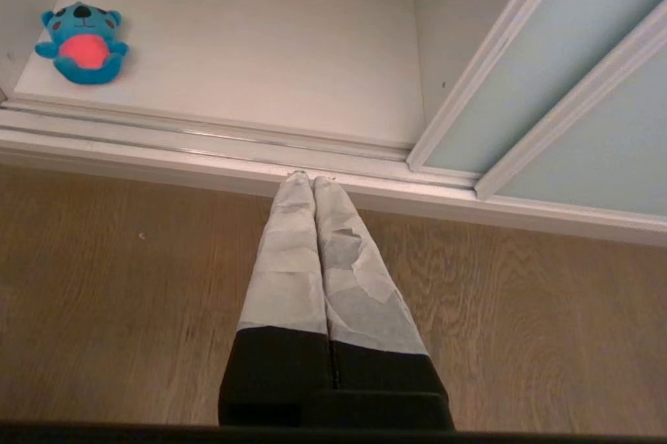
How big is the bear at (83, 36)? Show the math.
Real size ≈ 14.0 cm
Endpoints: (72, 82), (92, 6)
Size in the image = √((92 − 72)² + (82 − 6)²) = 79 px
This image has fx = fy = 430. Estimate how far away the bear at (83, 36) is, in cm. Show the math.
Depth = focal length × real size / size in the image = 430 × 14.0 / 79 = 76.2 cm
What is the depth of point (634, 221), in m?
0.73
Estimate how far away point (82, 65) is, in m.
0.70
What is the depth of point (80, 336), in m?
0.65
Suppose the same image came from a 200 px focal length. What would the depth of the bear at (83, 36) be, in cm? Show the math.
Depth = focal length × real size / size in the image = 200 × 14.0 / 79 = 35.4 cm
